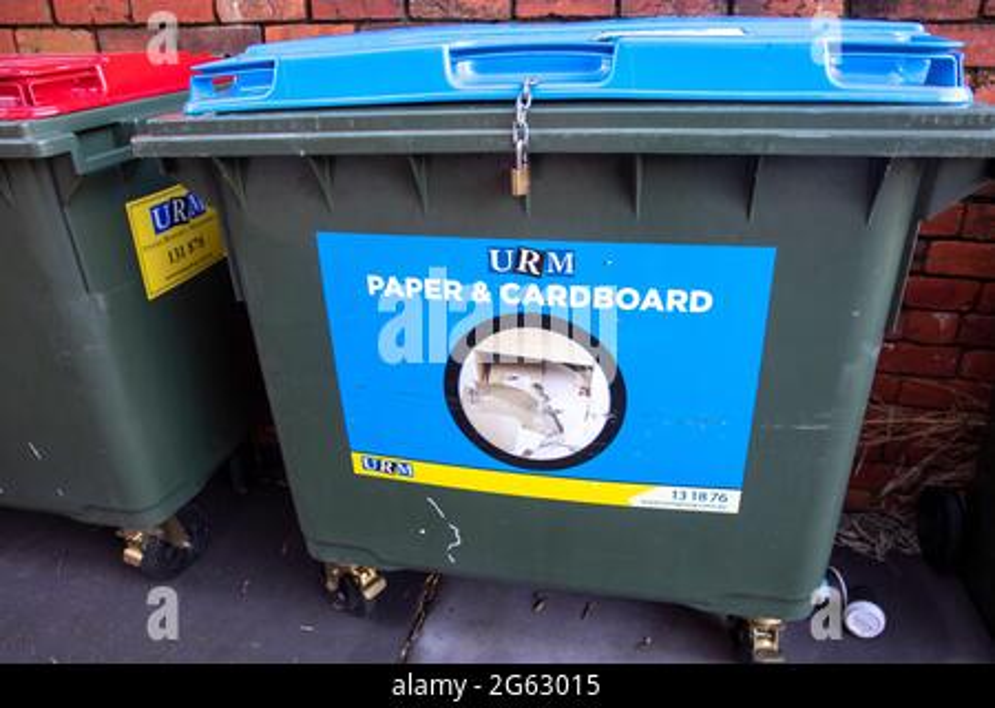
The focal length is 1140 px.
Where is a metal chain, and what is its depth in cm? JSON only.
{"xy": [522, 122], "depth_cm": 176.5}
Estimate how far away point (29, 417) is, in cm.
237.3
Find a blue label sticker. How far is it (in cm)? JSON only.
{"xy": [549, 366], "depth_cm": 200.6}
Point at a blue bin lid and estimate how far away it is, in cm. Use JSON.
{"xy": [591, 65], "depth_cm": 183.8}
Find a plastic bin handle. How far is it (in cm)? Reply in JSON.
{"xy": [531, 65], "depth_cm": 185.8}
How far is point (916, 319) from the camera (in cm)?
259.1
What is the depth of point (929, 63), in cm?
175.8
